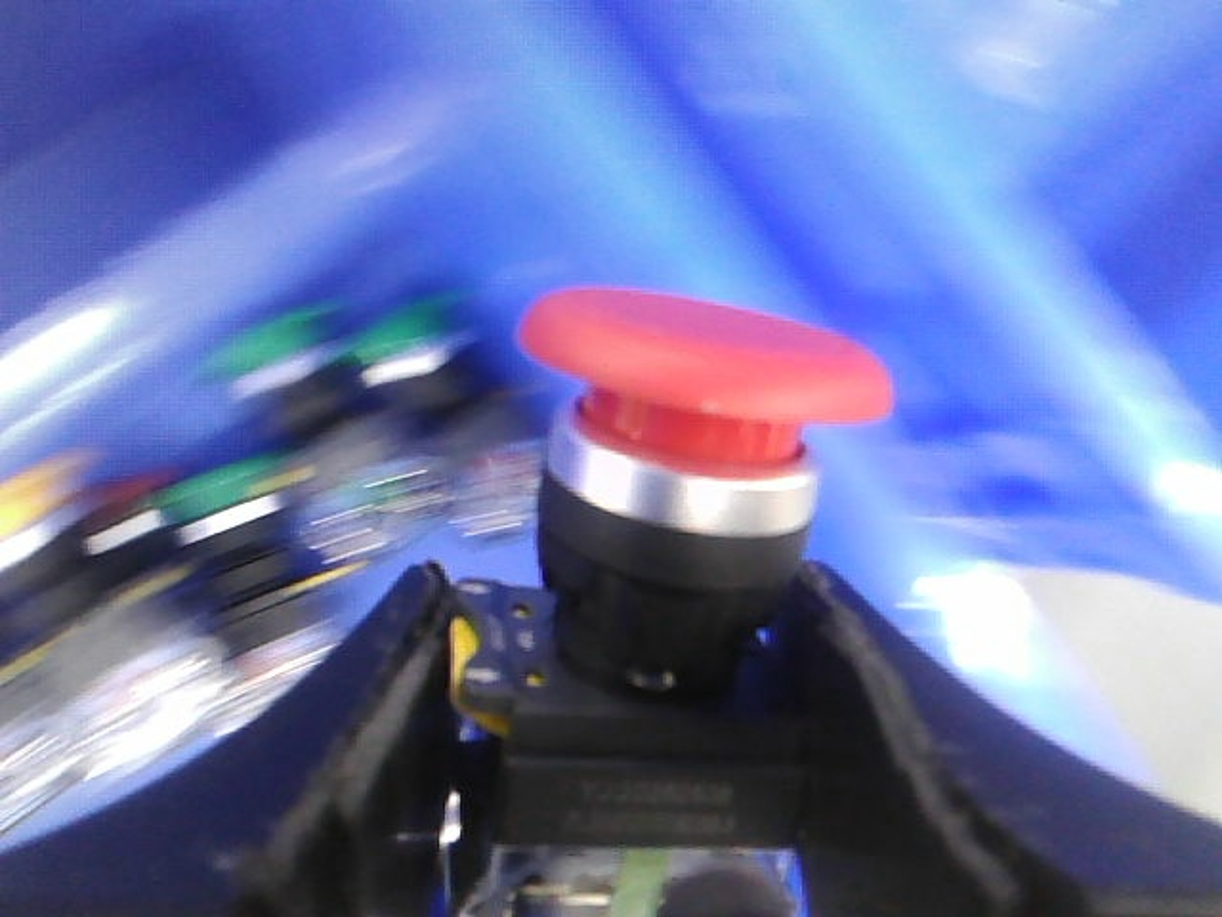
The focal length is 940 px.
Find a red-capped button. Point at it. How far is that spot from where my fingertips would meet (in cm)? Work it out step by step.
Where the fingertips would meet: at (608, 688), depth ≈ 11.6 cm
Red-capped button: at (697, 381), depth ≈ 8.9 cm
Ahead = object depth − fingertip depth = 8.9 − 11.6 = -2.7 cm
Right of the fingertips ≈ 0.9 cm
Down from the fingertips ≈ -3.7 cm
Straight-line distance = √(ahead² + right² + down²) = √((-2.7)² + 0.9² + (-3.7)²) = 4.7 cm
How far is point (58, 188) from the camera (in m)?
0.291
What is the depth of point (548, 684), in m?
0.094
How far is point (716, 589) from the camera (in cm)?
9.2
